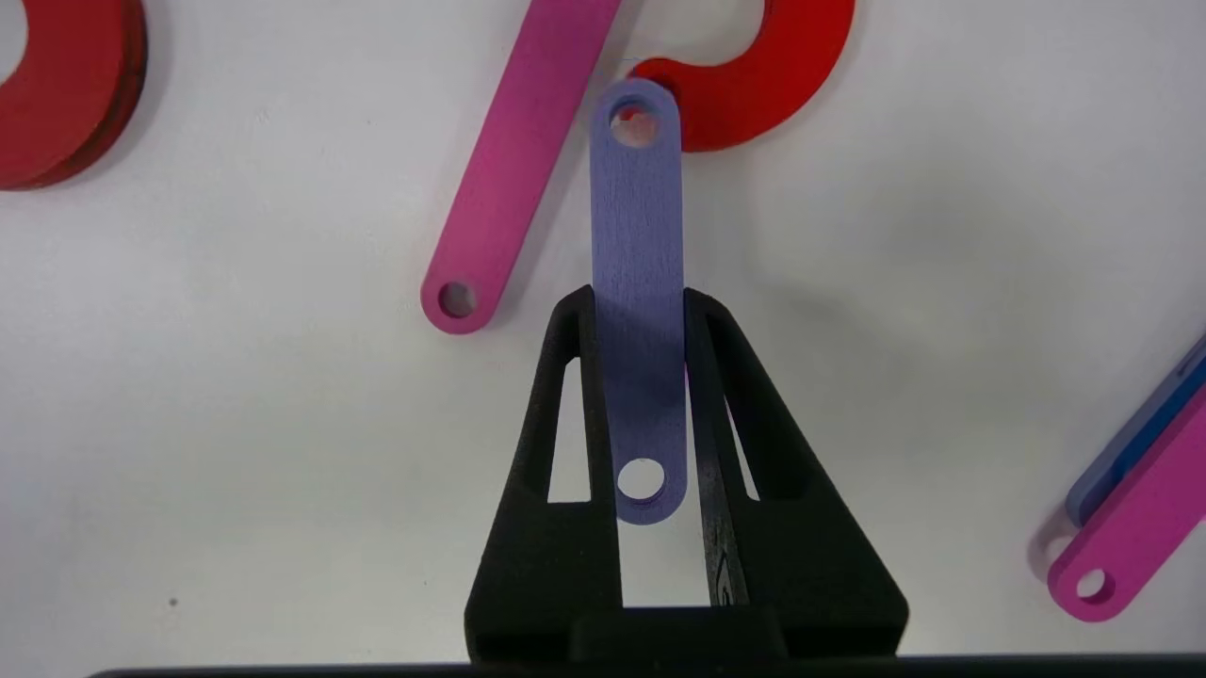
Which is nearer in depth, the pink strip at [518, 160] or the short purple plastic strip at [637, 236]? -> Pretty sure it's the short purple plastic strip.
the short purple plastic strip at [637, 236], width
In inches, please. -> The short purple plastic strip at [637, 236]: about 0.7 inches.
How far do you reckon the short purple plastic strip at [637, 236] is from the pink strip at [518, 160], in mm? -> It comes to 40 millimetres.
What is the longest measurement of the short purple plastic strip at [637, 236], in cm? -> Around 8.6 centimetres, longest side.
